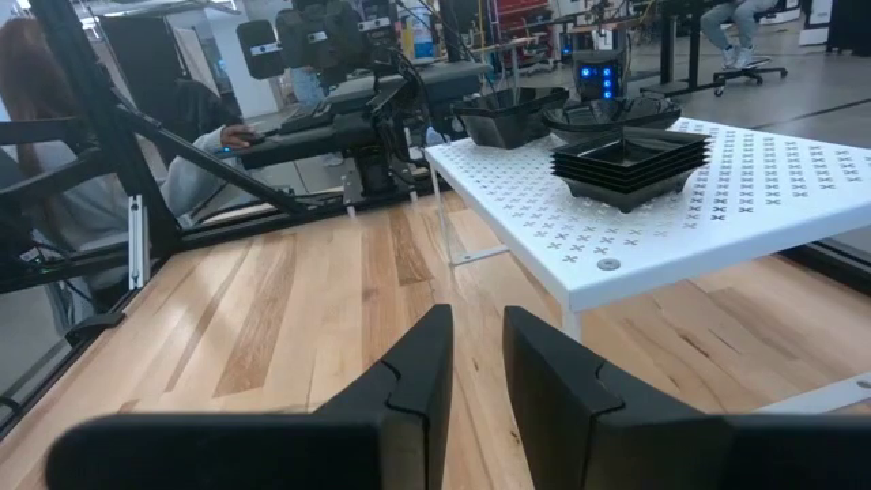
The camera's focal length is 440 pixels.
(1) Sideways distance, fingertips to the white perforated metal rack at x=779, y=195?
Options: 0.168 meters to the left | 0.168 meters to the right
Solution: 0.168 meters to the right
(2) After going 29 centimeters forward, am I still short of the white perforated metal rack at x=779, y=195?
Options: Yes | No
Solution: No
